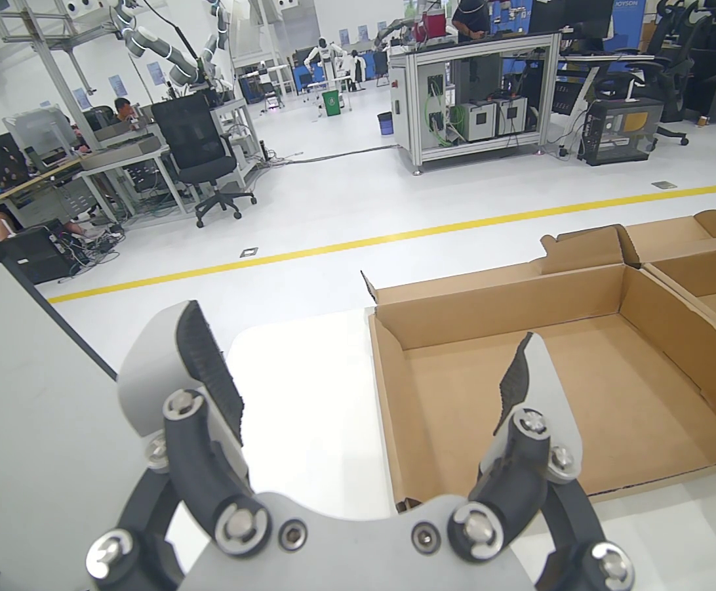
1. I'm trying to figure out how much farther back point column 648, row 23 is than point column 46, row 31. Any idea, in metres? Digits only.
0.99
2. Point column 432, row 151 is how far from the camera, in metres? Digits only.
2.90
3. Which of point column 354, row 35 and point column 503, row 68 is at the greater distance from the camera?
point column 354, row 35
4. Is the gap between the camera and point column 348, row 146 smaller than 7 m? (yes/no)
yes
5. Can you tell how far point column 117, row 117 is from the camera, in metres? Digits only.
3.75
